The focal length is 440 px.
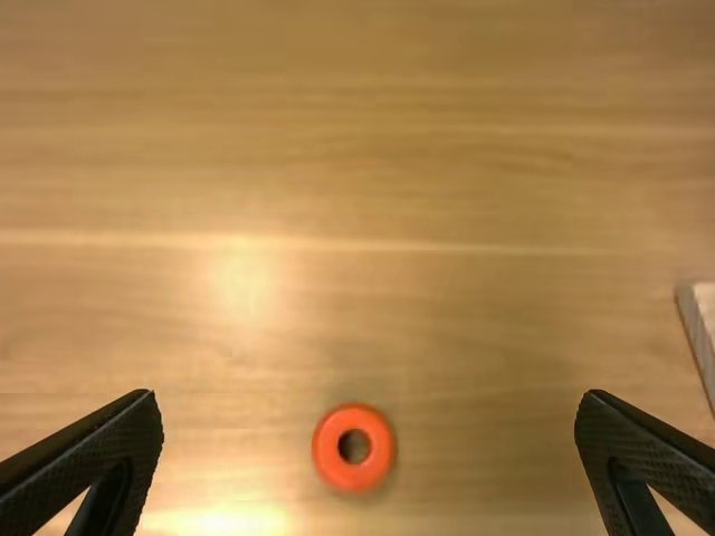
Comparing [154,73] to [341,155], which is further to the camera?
[154,73]

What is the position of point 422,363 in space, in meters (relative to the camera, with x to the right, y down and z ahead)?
(0.037, 0.058, 0.261)

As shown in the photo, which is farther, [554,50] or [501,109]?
[554,50]

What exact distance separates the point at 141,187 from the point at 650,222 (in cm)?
36.3

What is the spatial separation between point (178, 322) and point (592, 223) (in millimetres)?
286

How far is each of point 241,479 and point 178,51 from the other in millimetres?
335

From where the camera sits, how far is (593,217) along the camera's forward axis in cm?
31.0

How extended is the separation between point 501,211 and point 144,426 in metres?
0.279

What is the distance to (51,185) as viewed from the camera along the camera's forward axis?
303 millimetres

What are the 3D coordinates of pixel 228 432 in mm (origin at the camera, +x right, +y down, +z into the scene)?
(-73, 92, 240)

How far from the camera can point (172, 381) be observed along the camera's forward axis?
25.0 centimetres

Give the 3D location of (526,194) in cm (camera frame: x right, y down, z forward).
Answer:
(12.0, -5.1, 31.6)

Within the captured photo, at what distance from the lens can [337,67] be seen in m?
0.363

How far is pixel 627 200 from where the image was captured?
1.041 feet

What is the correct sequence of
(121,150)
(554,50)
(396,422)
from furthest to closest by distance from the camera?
(554,50) > (121,150) > (396,422)

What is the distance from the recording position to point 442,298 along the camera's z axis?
0.914 feet

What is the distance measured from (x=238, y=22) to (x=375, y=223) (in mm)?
235

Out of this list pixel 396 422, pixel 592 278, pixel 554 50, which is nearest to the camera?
pixel 396 422

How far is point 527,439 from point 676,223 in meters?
0.196

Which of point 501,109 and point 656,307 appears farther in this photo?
point 501,109

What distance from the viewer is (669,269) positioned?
0.964ft

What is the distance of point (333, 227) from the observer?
298 mm

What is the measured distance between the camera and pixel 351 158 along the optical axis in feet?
1.062
